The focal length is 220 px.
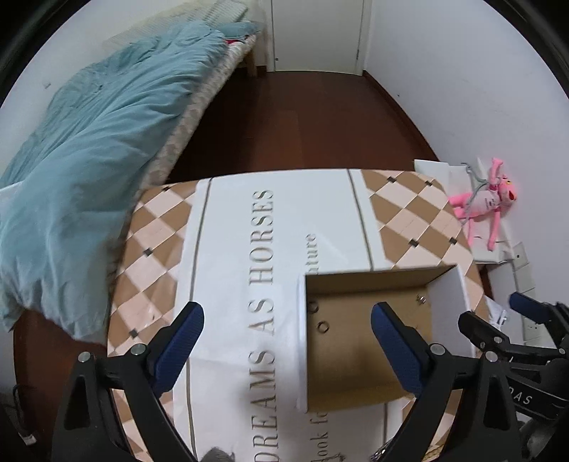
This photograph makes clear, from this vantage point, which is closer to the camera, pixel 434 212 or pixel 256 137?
pixel 434 212

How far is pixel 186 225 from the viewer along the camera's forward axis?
0.951 feet

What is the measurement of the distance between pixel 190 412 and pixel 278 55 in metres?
2.28

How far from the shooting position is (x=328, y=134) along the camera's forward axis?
1089 millimetres

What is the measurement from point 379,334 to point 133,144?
423mm

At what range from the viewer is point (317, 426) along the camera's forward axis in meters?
0.17

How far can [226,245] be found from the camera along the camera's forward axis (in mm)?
274

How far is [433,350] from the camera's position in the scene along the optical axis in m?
0.07

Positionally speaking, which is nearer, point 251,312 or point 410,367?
point 410,367

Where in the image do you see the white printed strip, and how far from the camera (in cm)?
(248,248), 27.2 cm

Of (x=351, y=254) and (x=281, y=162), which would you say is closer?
(x=351, y=254)

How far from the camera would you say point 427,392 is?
4.6 centimetres

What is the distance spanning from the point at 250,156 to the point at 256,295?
0.91 metres

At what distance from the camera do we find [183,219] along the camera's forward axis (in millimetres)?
295

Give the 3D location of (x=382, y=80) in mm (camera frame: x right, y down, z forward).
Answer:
(786, -1314, 1291)

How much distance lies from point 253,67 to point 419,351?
215.9cm

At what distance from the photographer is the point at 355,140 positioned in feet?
3.51

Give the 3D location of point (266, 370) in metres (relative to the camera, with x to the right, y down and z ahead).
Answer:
(-0.020, 0.138, 0.204)
